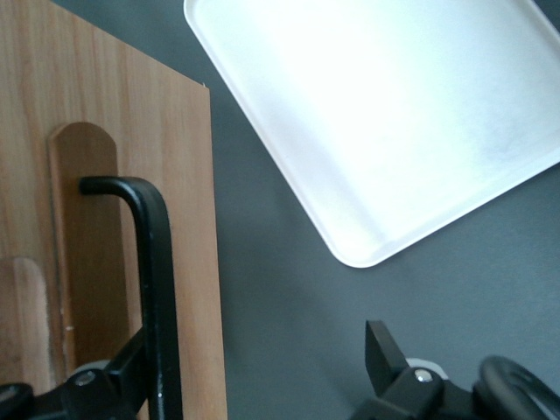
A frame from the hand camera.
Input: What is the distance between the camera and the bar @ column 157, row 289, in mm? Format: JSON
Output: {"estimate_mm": 119}
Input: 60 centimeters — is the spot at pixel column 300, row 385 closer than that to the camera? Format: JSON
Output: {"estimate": true}
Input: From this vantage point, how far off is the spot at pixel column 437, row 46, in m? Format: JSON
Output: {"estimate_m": 0.324}
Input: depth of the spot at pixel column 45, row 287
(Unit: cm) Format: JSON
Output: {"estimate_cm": 12.5}
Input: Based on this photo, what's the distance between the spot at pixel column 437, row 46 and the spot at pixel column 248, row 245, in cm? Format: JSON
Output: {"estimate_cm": 29.0}
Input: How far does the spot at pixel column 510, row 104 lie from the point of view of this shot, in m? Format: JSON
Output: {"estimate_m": 0.308}
